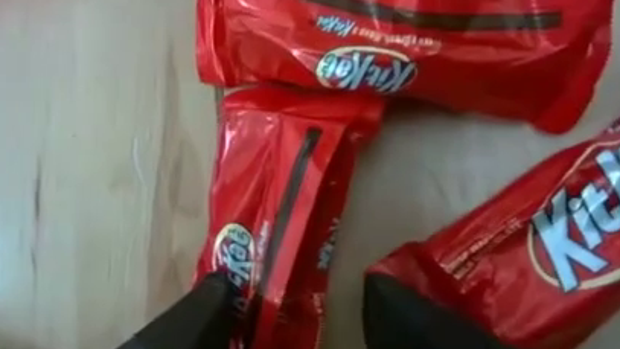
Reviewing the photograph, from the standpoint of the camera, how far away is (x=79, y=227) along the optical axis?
0.12 meters

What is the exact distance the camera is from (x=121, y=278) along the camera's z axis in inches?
4.48

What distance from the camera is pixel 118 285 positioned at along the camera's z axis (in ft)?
0.37

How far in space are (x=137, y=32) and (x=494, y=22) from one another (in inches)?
3.24

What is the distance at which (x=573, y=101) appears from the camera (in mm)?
93

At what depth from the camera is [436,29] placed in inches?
3.61

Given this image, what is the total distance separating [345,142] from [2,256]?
9.5cm

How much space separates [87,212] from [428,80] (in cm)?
8.5

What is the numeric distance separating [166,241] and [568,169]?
8.3cm

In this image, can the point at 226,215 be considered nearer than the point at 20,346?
Yes

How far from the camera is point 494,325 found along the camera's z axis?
0.268 feet

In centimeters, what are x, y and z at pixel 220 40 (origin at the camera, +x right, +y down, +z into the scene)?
(-2.0, -2.9, 10.7)

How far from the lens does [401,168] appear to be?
4.23 inches

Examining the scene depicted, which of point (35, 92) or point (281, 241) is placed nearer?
point (281, 241)

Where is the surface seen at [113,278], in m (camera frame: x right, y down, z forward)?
(-0.048, 0.025, 0.114)

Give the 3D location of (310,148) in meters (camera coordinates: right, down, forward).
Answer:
(0.000, -0.005, 0.090)

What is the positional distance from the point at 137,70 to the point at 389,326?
0.278 ft

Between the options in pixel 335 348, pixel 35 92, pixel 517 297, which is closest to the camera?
pixel 517 297

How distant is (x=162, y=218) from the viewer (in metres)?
0.11

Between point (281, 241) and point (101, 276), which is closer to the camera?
point (281, 241)

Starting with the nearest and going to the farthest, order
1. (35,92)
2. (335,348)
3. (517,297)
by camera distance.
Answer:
(517,297), (335,348), (35,92)

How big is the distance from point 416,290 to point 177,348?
4.7 cm

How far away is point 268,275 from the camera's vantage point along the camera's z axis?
8.8cm
